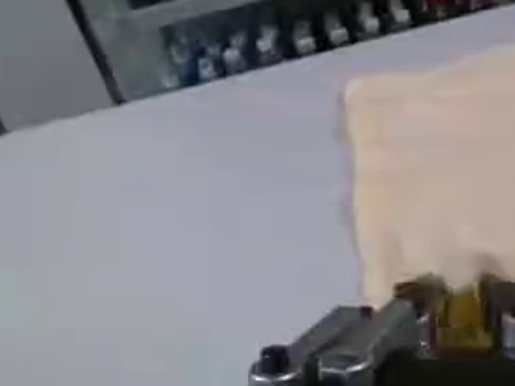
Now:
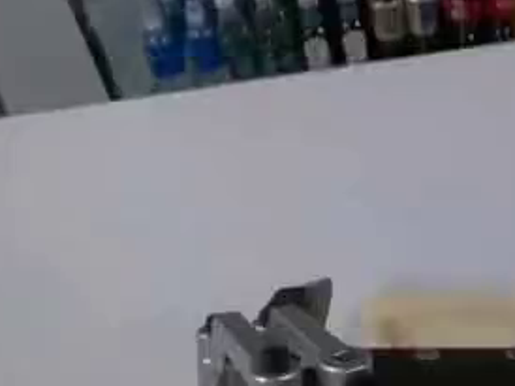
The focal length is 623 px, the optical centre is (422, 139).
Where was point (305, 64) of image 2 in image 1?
hidden
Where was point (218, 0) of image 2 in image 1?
[227, 56]
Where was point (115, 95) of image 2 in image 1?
hidden
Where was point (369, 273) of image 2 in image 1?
[351, 158]
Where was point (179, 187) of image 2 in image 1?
[210, 135]
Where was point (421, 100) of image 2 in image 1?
[389, 62]
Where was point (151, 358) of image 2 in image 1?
[201, 220]
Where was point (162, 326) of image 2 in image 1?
[207, 205]
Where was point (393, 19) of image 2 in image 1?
hidden
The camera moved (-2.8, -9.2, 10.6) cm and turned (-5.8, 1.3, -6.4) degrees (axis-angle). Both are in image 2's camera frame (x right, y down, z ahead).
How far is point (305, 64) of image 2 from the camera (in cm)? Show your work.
In image 1: hidden, so can't triangulate
Depth by eye ≈ 124.0 cm
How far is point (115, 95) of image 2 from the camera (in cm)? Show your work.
In image 1: hidden, so can't triangulate
Depth by eye ≈ 111.9 cm
